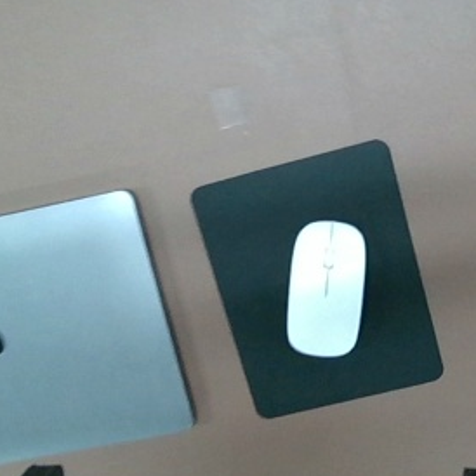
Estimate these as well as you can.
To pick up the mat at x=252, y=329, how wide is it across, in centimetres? 16.3
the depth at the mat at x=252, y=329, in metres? 0.565
